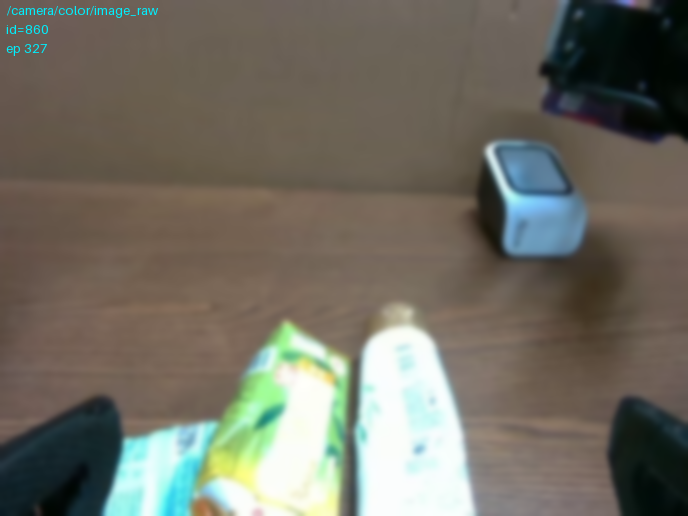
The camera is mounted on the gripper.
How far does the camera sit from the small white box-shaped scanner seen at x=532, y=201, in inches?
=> About 18.8 inches
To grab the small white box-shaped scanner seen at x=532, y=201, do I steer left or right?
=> Right
